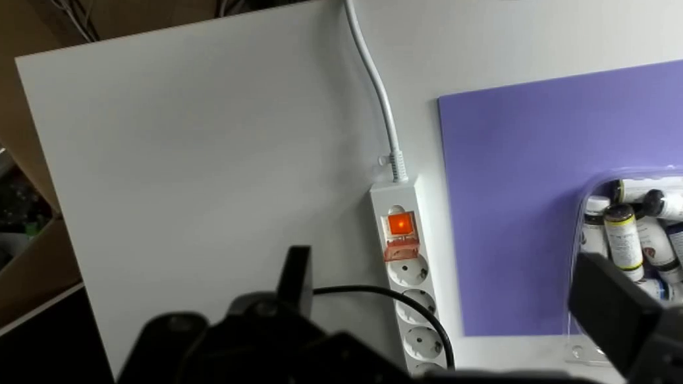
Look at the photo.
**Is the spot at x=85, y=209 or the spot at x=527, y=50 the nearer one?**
the spot at x=527, y=50

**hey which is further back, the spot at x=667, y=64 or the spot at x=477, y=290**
the spot at x=477, y=290

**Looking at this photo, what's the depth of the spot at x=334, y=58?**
approx. 0.480 m

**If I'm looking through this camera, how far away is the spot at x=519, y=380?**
approx. 0.094 m

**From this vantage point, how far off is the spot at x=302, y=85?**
approx. 0.494 m

